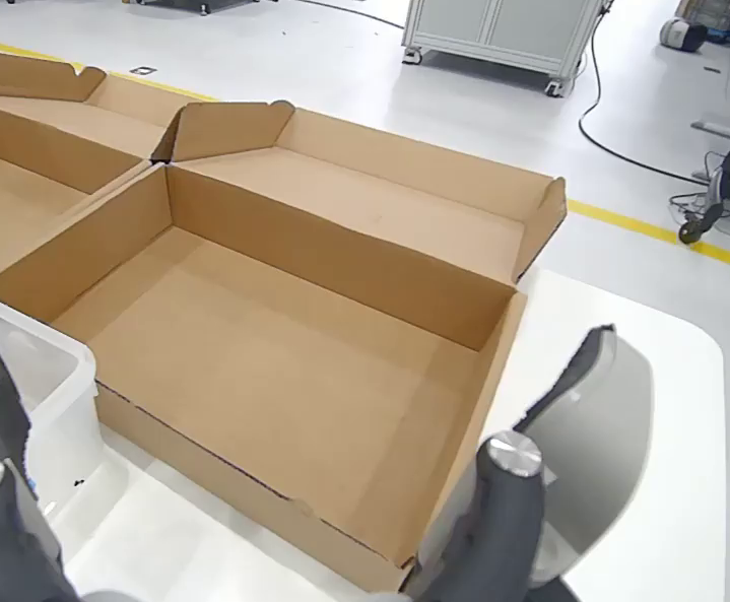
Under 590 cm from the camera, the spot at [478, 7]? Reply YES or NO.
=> YES
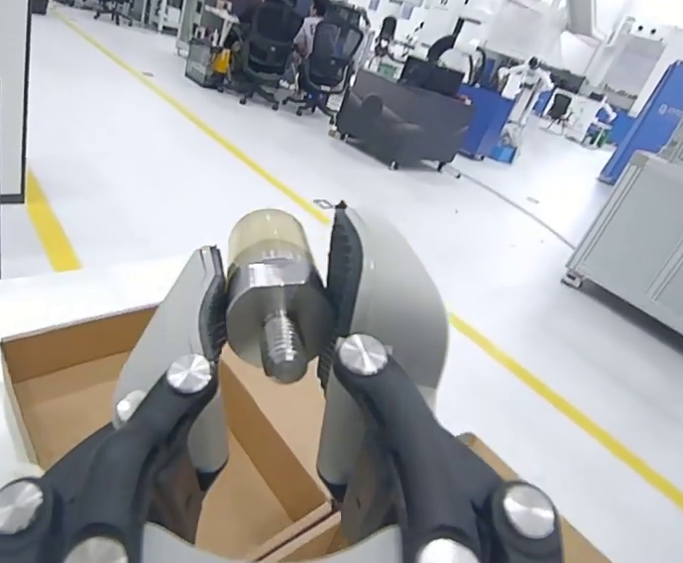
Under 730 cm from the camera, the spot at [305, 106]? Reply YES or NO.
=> YES
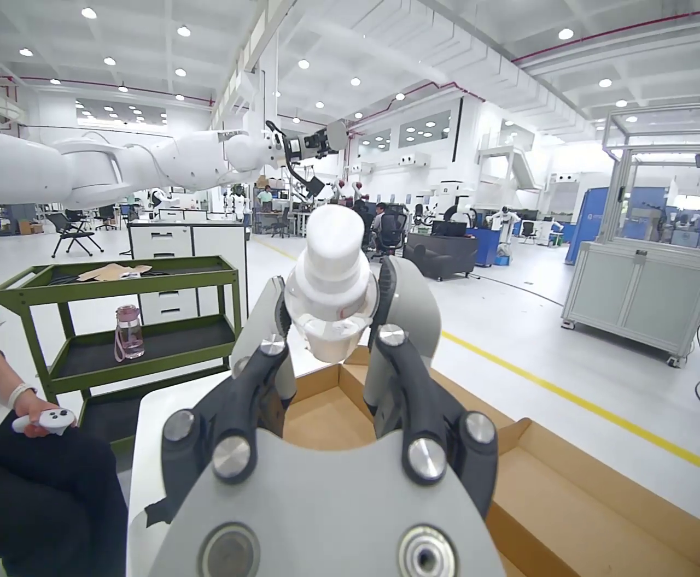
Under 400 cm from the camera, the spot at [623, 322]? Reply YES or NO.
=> YES
